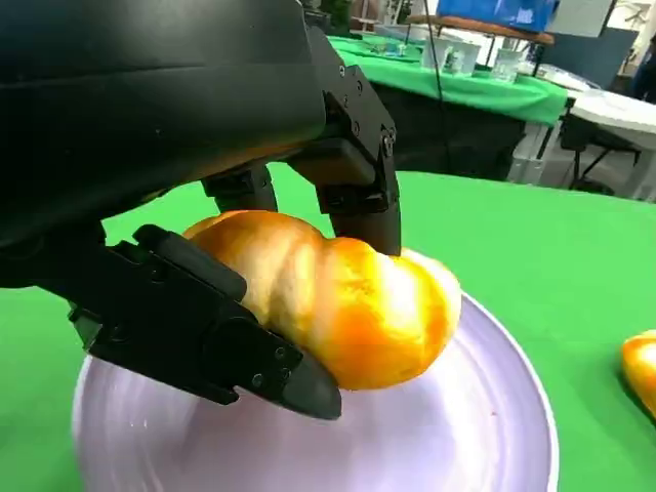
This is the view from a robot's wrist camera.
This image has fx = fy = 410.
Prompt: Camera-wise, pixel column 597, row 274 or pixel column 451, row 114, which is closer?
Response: pixel column 597, row 274

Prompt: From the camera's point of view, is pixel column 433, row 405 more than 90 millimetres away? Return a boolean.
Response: True

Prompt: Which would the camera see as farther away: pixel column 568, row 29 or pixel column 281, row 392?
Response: pixel column 568, row 29

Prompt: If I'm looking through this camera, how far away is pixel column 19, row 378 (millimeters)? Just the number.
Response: 176

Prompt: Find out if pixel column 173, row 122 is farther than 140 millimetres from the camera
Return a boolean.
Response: False

